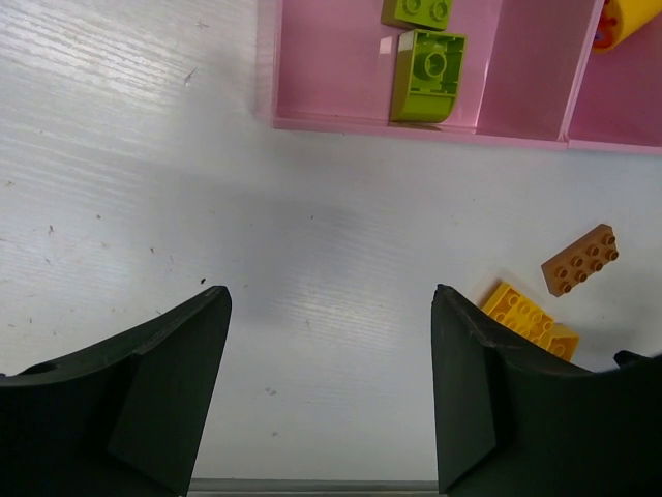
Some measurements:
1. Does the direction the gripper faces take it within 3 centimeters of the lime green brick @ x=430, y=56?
No
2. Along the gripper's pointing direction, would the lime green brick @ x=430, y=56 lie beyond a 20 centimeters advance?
No
